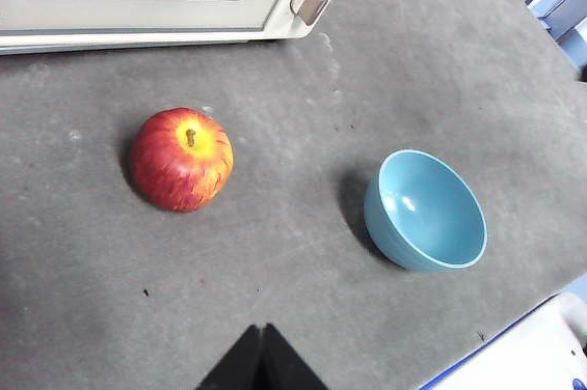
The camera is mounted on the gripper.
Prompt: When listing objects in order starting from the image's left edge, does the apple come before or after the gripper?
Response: before

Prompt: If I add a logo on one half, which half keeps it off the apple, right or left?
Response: right

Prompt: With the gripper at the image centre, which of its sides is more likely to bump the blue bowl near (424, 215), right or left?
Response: right

